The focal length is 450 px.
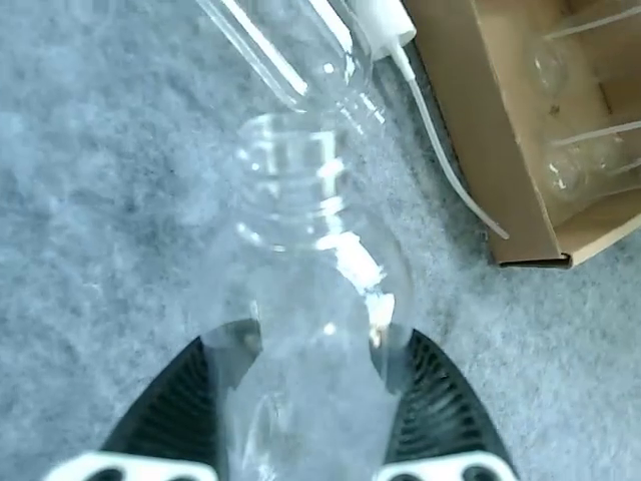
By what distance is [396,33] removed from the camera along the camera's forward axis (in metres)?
0.198

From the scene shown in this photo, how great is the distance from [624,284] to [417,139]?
176 mm

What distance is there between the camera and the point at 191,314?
16.0 cm

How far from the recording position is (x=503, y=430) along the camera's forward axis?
0.222 metres

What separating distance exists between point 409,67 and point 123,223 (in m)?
0.142

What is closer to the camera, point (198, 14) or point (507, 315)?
point (198, 14)

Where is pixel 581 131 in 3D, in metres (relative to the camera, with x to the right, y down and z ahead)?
(0.155, -0.068, 0.281)

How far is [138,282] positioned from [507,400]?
0.595ft

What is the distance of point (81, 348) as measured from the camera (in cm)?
14.3

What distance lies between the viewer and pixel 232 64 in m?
0.179

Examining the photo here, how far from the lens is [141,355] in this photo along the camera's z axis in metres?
0.150

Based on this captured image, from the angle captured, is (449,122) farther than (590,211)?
No

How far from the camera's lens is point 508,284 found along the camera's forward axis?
0.237m

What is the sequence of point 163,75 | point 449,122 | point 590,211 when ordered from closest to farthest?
1. point 163,75
2. point 449,122
3. point 590,211

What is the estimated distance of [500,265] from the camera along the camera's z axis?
231 mm

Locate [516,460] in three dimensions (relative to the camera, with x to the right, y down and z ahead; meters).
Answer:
(0.091, 0.108, 0.224)

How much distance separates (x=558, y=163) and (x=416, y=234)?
116 mm

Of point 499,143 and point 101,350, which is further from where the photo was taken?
point 499,143

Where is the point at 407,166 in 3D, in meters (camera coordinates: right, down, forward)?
(0.036, -0.035, 0.215)

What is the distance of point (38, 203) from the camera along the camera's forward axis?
0.142m

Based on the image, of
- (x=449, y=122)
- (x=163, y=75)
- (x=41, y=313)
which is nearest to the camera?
(x=41, y=313)

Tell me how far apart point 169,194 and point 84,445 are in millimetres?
84

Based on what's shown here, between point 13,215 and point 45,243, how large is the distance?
0.012 meters
